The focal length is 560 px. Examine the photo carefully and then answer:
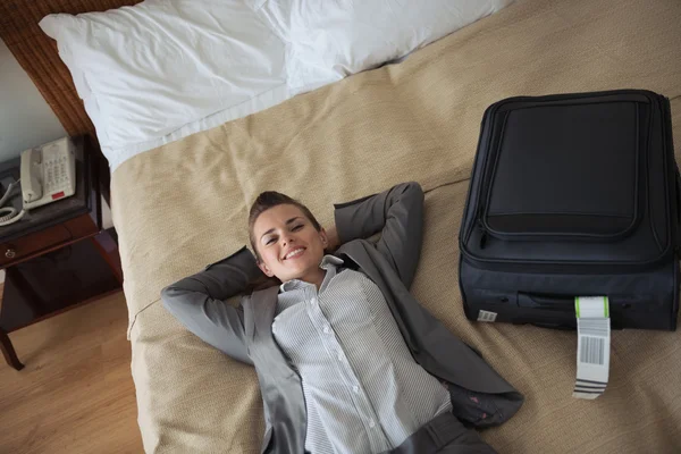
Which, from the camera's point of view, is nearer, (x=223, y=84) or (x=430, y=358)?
(x=430, y=358)

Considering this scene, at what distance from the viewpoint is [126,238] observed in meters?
1.70

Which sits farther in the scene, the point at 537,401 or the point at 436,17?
the point at 436,17

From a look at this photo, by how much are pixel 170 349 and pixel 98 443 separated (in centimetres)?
82

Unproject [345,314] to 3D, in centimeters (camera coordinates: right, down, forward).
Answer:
(1, 19, 124)

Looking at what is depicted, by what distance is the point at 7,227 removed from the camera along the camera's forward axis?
1912 mm

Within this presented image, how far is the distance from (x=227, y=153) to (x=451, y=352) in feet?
3.34

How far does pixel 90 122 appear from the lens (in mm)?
2316

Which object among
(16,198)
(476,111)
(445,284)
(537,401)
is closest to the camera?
(537,401)

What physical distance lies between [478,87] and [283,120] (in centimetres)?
65

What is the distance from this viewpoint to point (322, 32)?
2035mm

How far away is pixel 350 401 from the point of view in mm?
1143

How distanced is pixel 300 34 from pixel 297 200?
30.4 inches

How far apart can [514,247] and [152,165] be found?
1.24 meters

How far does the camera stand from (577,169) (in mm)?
1206

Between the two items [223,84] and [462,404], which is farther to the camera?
[223,84]

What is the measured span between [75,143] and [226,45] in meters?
0.75

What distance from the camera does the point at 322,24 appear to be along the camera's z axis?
2039 millimetres

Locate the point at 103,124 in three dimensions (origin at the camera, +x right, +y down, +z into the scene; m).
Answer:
(-0.86, -0.38, 2.04)

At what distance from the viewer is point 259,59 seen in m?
2.06

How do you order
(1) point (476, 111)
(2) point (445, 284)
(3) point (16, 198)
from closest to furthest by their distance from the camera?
(2) point (445, 284) < (1) point (476, 111) < (3) point (16, 198)

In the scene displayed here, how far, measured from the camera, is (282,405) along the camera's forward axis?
1201mm

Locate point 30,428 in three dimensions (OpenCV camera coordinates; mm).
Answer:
(-1105, 717, 1992)
